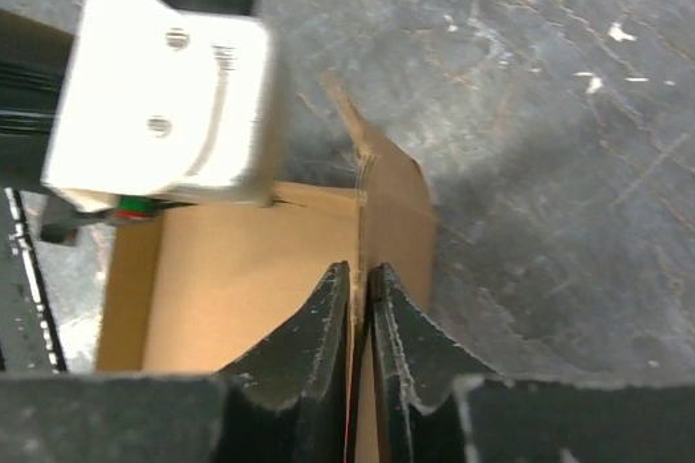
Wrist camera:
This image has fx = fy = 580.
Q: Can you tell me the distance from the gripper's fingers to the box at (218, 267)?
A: The gap is 17.7 cm.
